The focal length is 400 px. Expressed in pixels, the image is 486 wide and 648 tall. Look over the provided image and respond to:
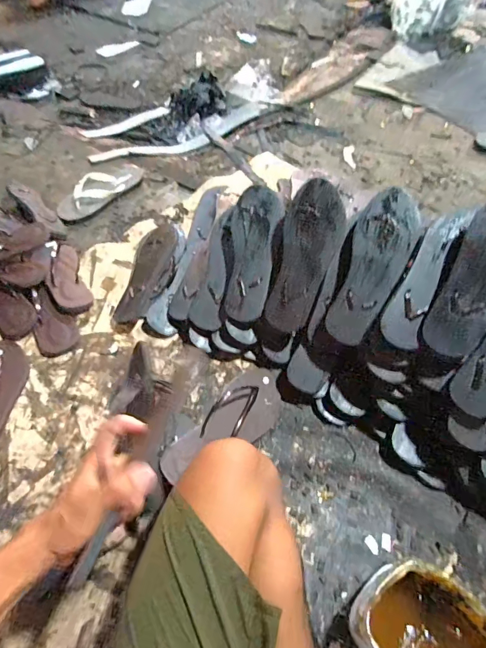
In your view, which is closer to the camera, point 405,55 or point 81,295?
point 81,295

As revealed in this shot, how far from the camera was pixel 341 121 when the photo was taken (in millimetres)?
1307

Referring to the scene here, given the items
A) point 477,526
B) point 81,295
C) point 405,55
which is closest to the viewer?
point 477,526

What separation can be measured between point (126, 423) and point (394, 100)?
1.445 m

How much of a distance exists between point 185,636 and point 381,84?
1644 mm

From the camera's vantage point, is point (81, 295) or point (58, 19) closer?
point (81, 295)

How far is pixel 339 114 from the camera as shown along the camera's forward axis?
133.2 centimetres

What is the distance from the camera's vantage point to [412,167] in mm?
1163

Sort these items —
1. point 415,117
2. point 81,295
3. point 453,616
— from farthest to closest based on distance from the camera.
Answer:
point 415,117 > point 81,295 > point 453,616

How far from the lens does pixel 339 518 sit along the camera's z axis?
60.8cm

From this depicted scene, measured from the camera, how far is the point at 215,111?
1353 millimetres

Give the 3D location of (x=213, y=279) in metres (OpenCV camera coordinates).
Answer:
(-0.055, -0.084, 0.762)

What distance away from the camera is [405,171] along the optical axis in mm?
1154

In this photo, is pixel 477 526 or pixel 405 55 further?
pixel 405 55

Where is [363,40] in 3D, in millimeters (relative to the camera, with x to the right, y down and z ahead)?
(493, -1159, 1654)

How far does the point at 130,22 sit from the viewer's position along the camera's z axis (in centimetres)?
185.9

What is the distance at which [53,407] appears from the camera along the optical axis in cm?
70.9

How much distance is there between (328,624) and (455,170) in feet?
3.755

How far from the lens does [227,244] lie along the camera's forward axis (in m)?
0.765

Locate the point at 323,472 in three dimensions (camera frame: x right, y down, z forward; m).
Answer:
(0.128, 0.235, 0.641)

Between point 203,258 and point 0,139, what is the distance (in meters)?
0.870

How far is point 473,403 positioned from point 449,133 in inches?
41.39

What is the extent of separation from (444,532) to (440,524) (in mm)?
11
